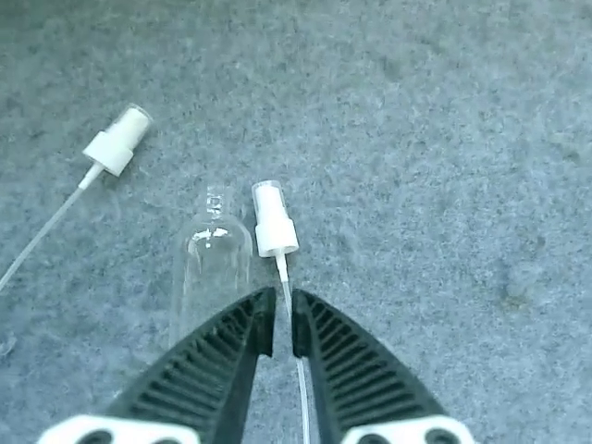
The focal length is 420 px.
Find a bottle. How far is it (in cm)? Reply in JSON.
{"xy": [215, 244], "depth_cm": 24.6}
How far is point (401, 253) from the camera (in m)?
0.25
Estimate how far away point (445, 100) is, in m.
0.27
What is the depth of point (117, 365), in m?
0.23
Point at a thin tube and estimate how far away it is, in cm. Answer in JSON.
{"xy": [15, 265], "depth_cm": 24.2}
